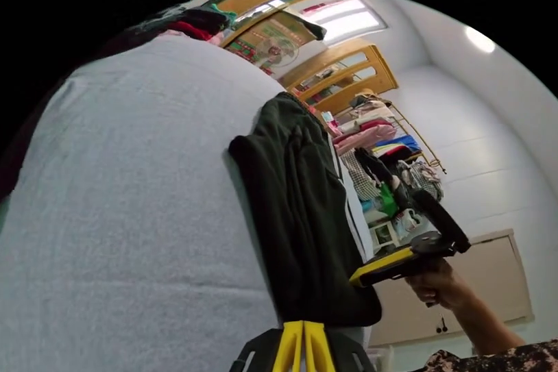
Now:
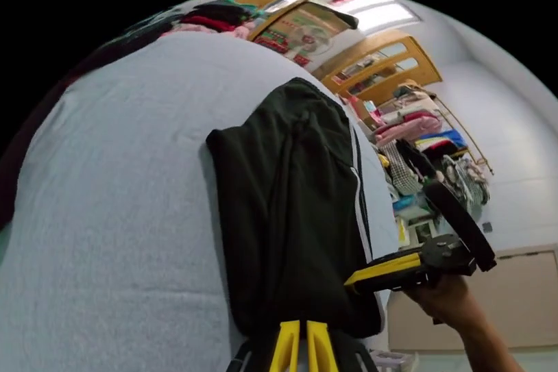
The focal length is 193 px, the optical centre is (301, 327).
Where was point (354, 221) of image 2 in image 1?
[347, 226]
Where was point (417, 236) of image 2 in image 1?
[377, 237]
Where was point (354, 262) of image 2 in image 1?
[353, 262]
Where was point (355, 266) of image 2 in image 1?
[355, 265]
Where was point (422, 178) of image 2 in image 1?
[379, 183]
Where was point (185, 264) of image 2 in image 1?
[231, 261]
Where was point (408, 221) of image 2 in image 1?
[369, 224]
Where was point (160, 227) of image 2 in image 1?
[202, 222]
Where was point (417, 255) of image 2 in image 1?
[408, 248]
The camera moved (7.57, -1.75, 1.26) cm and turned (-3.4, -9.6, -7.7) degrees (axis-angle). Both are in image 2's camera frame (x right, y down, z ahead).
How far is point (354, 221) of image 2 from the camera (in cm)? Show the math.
Same point in image 1: (347, 226)
Lens distortion: too large to triangulate
Depth by eye ≈ 26.2 cm
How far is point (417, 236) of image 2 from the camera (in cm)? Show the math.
Same point in image 1: (377, 237)
Lens distortion: too large to triangulate
Depth by eye ≈ 148.9 cm
